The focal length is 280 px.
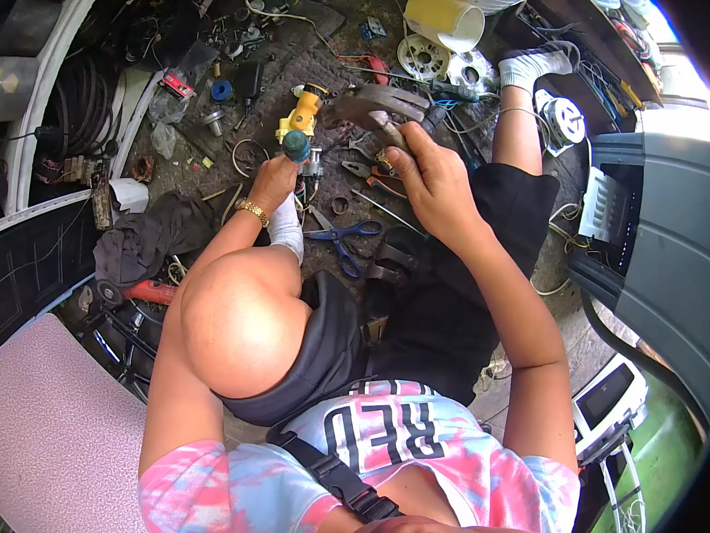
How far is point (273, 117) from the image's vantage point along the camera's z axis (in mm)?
540

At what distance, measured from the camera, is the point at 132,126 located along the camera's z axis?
48.0 centimetres

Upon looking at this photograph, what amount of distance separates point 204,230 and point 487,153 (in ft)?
2.387

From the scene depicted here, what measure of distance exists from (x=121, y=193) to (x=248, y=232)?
421 millimetres

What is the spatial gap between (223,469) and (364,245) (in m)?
0.565

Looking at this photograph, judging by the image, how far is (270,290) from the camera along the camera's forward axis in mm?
225

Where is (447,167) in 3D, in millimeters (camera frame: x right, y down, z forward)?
(85, -87, 225)

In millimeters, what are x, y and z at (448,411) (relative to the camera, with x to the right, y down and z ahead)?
(101, 148, 244)

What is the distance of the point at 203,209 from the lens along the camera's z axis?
60.8cm

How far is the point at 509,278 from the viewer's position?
0.836 feet

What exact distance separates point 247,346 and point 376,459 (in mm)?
151

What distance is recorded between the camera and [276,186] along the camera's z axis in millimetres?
423

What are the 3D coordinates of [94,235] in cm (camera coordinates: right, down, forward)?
(-78.9, -10.0, 55.1)

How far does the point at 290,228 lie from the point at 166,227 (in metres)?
0.349

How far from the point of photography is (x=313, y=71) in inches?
19.64

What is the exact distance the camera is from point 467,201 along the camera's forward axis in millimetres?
244

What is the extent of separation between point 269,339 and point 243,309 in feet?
0.098

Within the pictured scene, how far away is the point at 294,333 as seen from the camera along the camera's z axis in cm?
22.1
